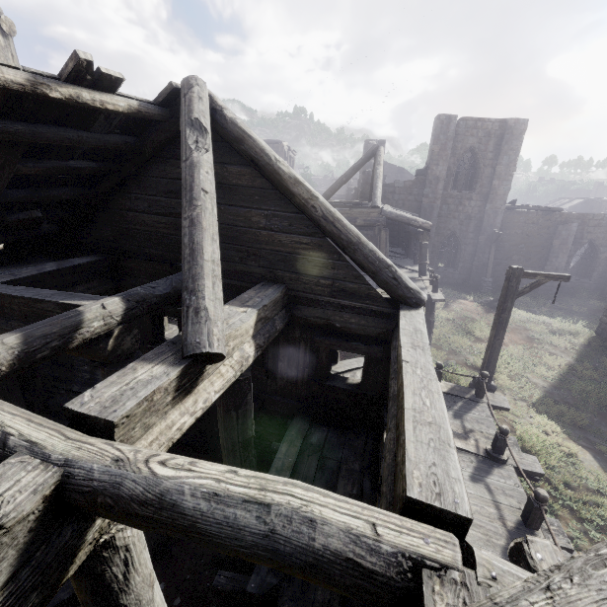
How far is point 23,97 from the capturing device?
12.5 feet

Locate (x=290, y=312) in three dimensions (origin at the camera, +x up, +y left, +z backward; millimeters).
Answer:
(-174, 252, -6163)

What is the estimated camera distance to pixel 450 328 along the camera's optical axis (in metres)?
17.2

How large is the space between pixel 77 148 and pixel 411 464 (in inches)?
254

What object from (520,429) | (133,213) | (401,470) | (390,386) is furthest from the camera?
(520,429)

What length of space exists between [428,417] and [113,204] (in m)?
7.09

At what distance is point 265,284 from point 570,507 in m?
8.46

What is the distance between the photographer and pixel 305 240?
18.7 feet

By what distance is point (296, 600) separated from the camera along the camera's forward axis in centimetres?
393

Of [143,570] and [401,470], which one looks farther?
[143,570]

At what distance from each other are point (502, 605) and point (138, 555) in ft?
9.22

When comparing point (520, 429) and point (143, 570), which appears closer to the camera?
point (143, 570)

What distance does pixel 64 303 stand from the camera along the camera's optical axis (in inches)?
164

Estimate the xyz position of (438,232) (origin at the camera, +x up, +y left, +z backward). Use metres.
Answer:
(5.61, -10.68, -25.00)

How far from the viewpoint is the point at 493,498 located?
5609 mm

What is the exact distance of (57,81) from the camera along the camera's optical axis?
12.5ft

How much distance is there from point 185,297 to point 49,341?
5.12 ft

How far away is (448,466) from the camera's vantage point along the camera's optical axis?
222 centimetres

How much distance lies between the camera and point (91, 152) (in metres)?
5.46

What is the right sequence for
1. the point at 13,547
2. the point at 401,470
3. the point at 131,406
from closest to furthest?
the point at 13,547, the point at 401,470, the point at 131,406

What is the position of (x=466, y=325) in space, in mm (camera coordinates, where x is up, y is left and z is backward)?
(-1198, -8962, -17370)

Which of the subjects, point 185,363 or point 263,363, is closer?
point 185,363

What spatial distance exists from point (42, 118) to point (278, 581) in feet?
22.7
